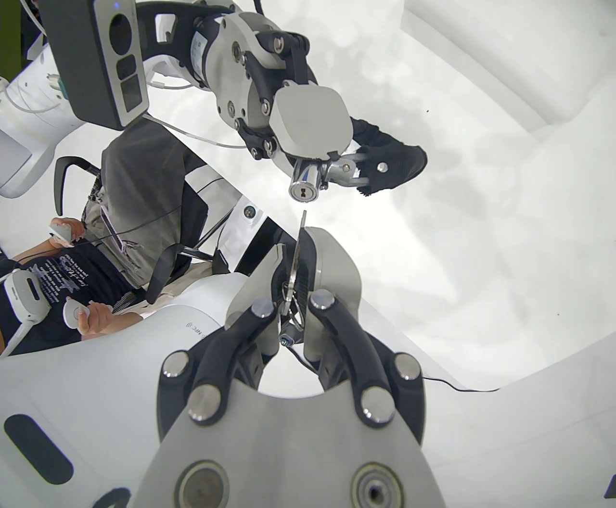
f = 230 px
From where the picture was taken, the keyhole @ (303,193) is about 5.5 inches away.
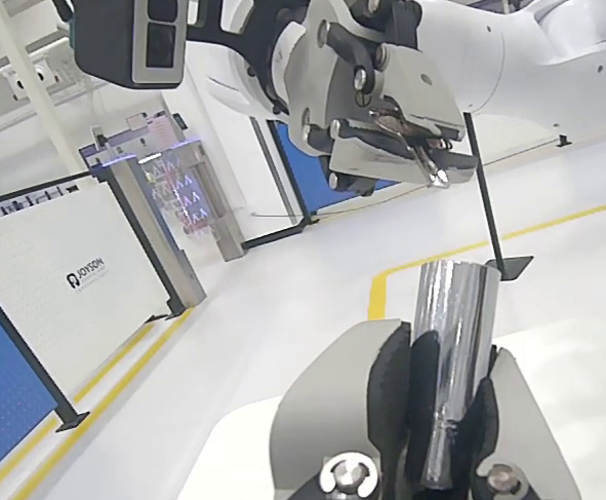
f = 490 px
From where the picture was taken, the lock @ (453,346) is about 4.0 inches away.
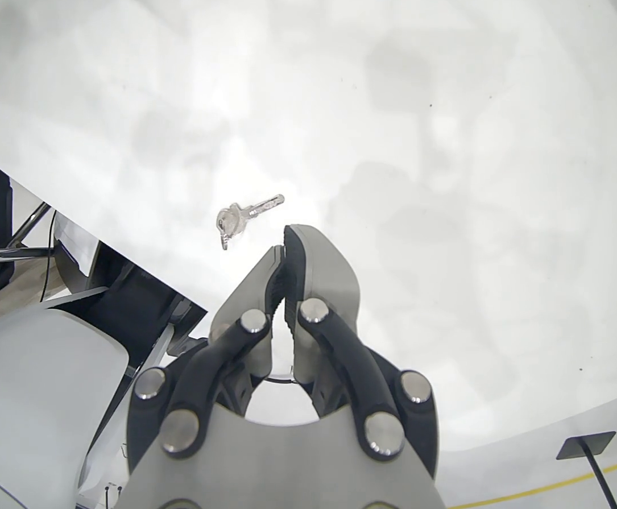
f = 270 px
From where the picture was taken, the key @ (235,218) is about 8.5 inches away.
